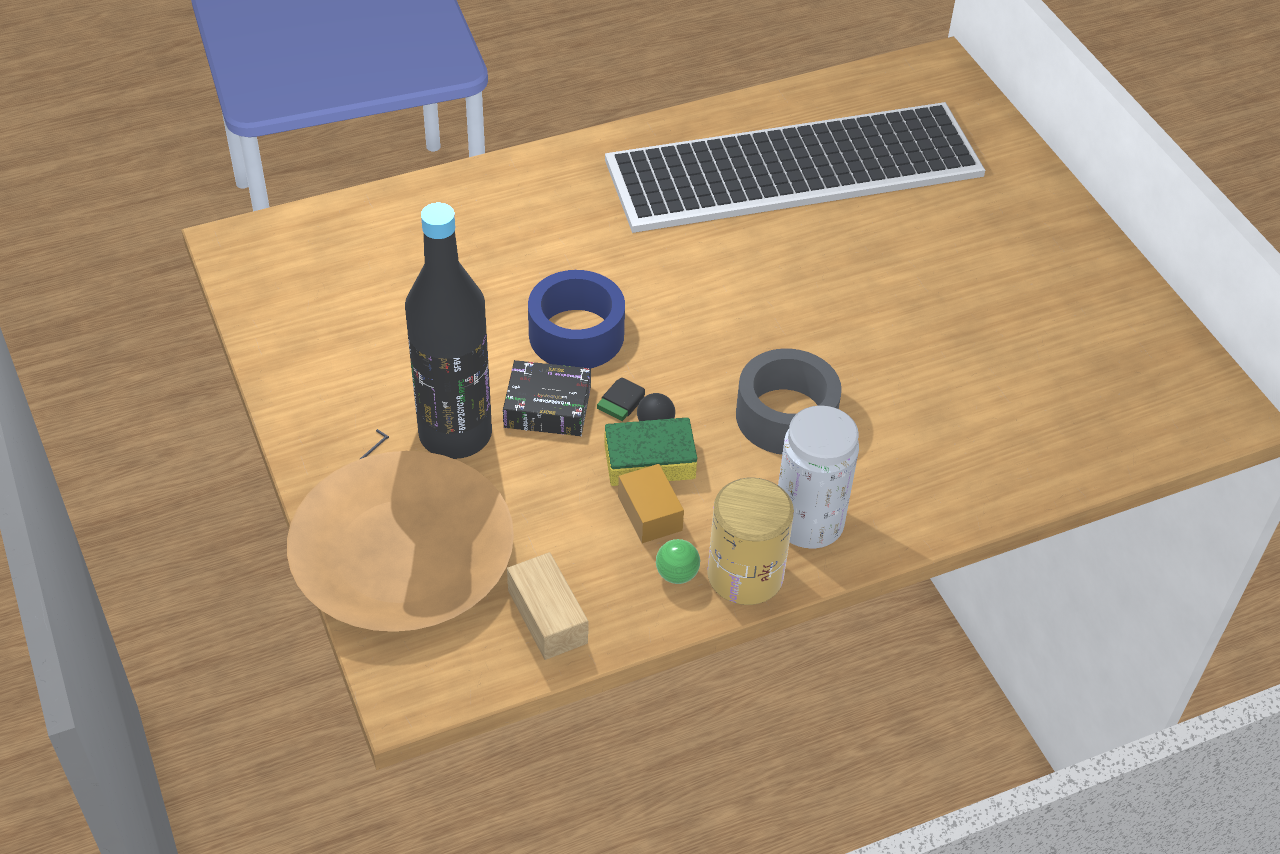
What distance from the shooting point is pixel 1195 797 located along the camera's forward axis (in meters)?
1.358

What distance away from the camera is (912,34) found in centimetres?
375.5

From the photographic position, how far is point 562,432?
1.791 m

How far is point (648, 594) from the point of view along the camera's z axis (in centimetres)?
166.6

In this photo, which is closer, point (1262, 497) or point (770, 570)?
point (770, 570)

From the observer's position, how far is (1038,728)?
102.26 inches

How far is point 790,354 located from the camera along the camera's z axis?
1.811 m

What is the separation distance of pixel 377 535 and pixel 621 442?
0.259m

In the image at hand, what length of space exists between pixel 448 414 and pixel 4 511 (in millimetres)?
439

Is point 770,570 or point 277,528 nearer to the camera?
point 770,570

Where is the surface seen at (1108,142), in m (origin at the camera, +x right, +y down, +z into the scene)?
(0.539, -0.327, 1.996)

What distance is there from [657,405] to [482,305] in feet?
0.751

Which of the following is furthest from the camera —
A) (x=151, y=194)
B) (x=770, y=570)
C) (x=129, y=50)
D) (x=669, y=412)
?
(x=129, y=50)

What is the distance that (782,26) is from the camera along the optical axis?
3761 mm

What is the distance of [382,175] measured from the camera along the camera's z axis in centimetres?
341.0

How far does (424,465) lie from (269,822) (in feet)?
3.215

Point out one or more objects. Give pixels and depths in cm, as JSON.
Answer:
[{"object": "can", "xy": [749, 540], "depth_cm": 158.0}, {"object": "block", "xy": [547, 605], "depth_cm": 160.8}]

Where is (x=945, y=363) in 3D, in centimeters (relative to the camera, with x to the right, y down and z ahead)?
(33.0, -6.9, 187.5)
